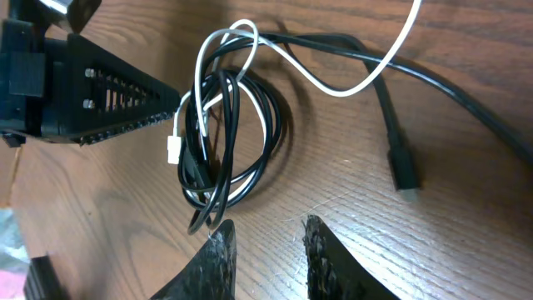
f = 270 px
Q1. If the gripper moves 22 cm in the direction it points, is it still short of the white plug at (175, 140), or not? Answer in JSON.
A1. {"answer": false}

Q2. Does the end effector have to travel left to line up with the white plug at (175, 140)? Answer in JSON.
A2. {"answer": true}

